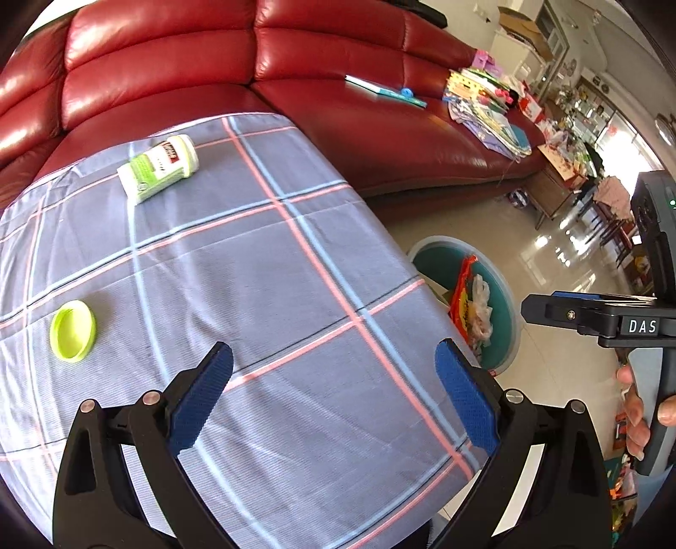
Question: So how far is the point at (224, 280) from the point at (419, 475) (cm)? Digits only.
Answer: 23.3

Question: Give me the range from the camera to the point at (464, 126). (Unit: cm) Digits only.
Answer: 88.3

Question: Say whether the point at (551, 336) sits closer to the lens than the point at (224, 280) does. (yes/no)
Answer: no

